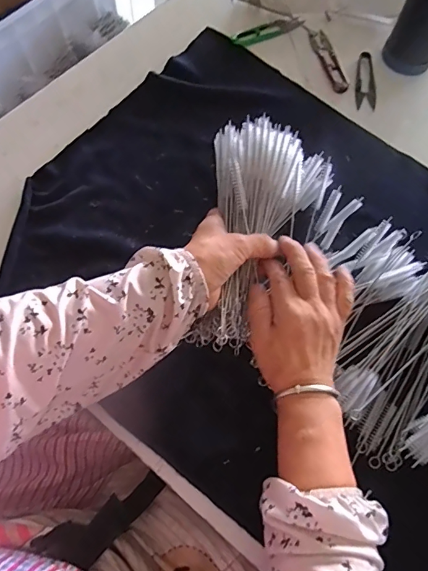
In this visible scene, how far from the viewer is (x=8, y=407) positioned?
12.12 inches

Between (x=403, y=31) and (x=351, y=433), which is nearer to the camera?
(x=351, y=433)

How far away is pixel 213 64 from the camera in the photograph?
0.606 meters

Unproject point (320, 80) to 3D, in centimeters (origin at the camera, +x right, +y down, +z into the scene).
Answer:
(14.5, -27.8, 60.2)

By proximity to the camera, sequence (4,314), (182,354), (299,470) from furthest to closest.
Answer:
(182,354), (299,470), (4,314)

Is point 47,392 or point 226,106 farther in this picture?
point 226,106

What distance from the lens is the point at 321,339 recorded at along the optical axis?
1.272 feet

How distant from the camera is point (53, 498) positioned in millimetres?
452

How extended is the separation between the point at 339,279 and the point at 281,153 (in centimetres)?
13.2

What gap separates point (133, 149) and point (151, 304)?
0.271 m

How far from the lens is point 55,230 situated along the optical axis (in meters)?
0.501

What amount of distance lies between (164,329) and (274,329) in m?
0.094

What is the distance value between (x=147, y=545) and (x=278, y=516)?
16.8cm

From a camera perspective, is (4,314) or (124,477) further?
(124,477)

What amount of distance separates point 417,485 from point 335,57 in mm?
596

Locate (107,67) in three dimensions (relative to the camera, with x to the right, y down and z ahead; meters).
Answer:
(-0.140, -0.287, 0.586)

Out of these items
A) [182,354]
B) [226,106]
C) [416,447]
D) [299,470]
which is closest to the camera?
[299,470]

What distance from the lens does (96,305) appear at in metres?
0.331

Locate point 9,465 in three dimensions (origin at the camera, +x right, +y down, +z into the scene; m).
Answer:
(-0.213, 0.188, 0.464)

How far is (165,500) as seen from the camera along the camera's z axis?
1.450 feet

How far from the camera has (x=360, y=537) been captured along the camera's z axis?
30.4cm

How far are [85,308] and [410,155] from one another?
1.484 feet

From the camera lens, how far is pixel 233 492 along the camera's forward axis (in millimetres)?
406
